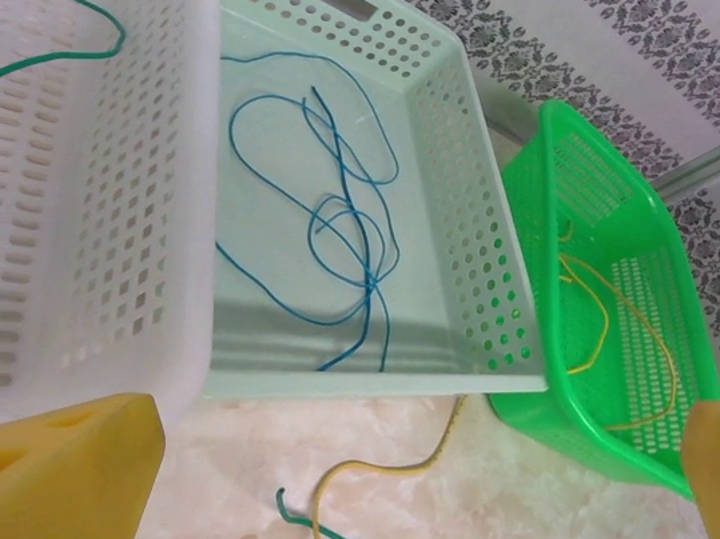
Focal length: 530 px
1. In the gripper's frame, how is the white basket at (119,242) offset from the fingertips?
left by 0.135 m, down by 0.034 m, forward by 0.136 m
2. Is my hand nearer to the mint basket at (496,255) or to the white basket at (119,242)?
white basket
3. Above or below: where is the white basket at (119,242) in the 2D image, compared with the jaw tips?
above
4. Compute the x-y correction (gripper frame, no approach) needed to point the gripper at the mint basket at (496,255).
right by 0.058 m, down by 0.125 m
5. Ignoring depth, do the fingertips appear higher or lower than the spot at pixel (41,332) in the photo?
lower
